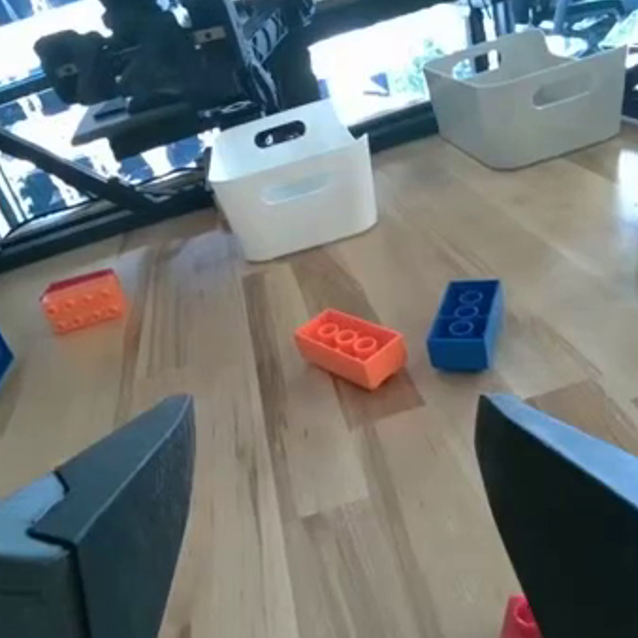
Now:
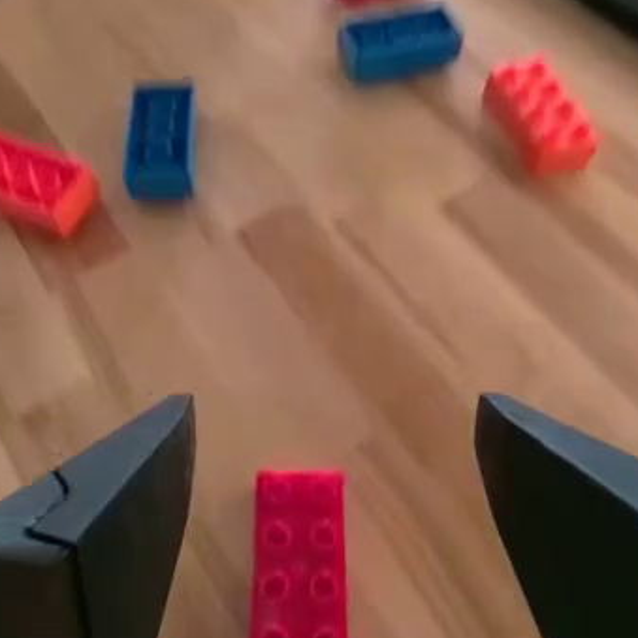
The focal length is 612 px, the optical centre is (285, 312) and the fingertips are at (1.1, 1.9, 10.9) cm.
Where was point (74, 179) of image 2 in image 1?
[387, 343]
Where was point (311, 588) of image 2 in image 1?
out of view
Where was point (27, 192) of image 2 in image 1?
[349, 351]
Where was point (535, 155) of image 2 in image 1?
out of view
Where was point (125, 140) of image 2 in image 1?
[433, 319]
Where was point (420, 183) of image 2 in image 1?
out of view
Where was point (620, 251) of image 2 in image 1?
out of view
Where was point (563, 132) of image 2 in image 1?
out of view
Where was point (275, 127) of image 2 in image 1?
[579, 322]
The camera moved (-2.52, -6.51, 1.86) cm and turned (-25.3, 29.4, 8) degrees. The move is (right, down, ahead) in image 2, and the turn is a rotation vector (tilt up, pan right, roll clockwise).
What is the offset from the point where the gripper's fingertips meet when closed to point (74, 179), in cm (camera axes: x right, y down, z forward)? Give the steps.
In image 1: (387, 343)
Lens distortion: small
With the camera's turn undone = (387, 343) rotated by (25.3, -29.4, -8) degrees = (35, 56)
Parallax in y = 56 - 179 = -123 px
Pixels from centre = 56 - 312 = -256 px
Depth = (focal length * move down - pixels from centre * move ahead) / parallax = (612 * (-6.51) - (-256) * 1.86) / (-123) = (-3984.12 - (-476.16)) / (-123) = -3507.96 / (-123) = 28.5 cm
Right of the camera = (x - centre x) * depth / focal length = (74 - 285) * 28.5 / 612 = -9.8 cm
Down from the camera = (y - centre y) * depth / focal length = (179 - 312) * 28.5 / 612 = -6.2 cm
From the fingertips = (right, down, depth) - fingertips = (-9.8, -6.2, 28.5) - (1.1, 1.9, 10.9) = (-10.9, -8.1, 17.6) cm
Is that point where the fingertips would close? no
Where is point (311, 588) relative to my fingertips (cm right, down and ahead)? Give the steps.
In image 1: out of view, so can't triangulate
Estimated depth ≈ 19.6 cm
Right of the camera = (x - centre x) * depth / focal length = (311 - 285) * 19.6 / 612 = 0.8 cm
Down from the camera = (y - centre y) * depth / focal length = (588 - 312) * 19.6 / 612 = 8.8 cm
From the fingertips = (right, down, depth) - fingertips = (0.8, 8.8, 19.6) - (1.1, 1.9, 10.9) = (-0.3, 6.9, 8.7) cm
Is that point where the fingertips would close? no
